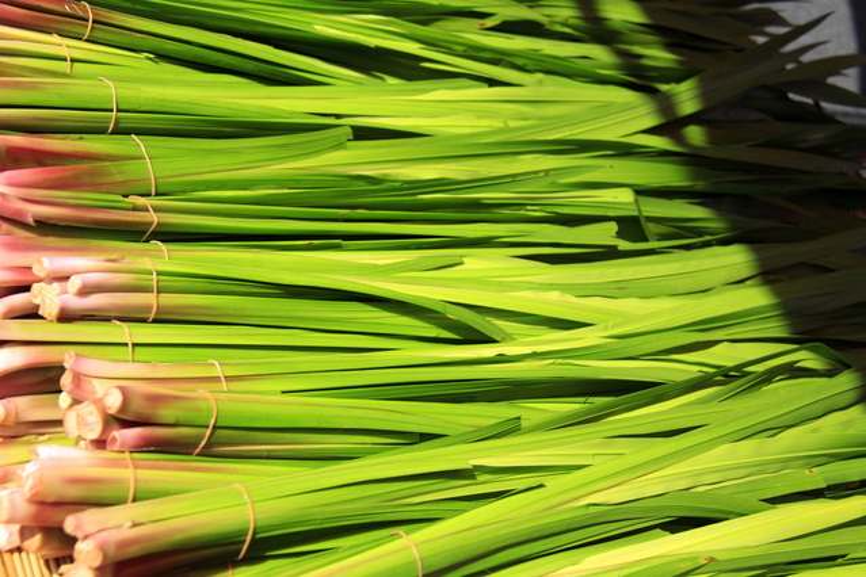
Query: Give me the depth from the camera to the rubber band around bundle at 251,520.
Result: 55.7 centimeters
